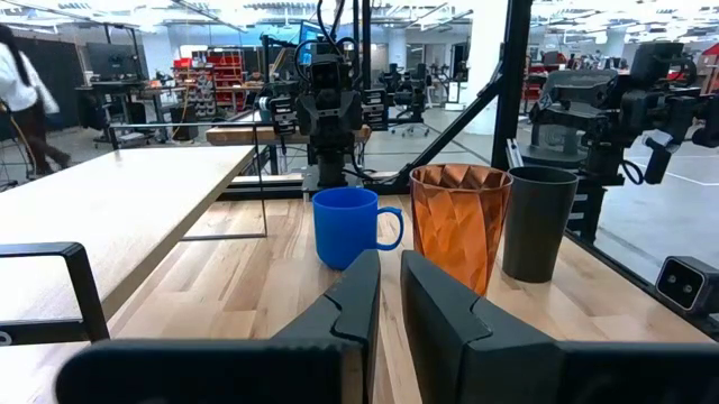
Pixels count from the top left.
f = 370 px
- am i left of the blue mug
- No
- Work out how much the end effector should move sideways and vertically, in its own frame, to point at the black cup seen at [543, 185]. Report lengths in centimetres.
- Move the gripper 20.3 cm right and 6.9 cm down.
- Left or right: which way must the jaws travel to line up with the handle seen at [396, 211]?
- Pretty sure it's right.
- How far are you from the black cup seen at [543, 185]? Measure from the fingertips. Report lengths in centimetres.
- Around 38.1 cm, I'd say.
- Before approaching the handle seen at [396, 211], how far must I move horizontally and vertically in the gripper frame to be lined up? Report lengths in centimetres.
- Aligning the claw with the handle seen at [396, 211] in the end effector's frame takes 3.4 cm right and 11.9 cm down.
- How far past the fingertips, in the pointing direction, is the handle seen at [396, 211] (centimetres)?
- About 35.9 cm, forward only.
